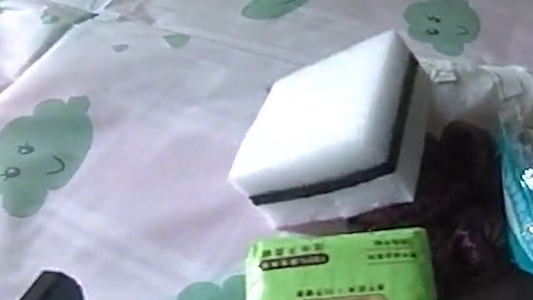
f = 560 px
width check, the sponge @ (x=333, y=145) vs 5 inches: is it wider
no

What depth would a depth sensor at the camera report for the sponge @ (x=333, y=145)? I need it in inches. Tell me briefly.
The sponge @ (x=333, y=145) sits about 6.4 inches away.

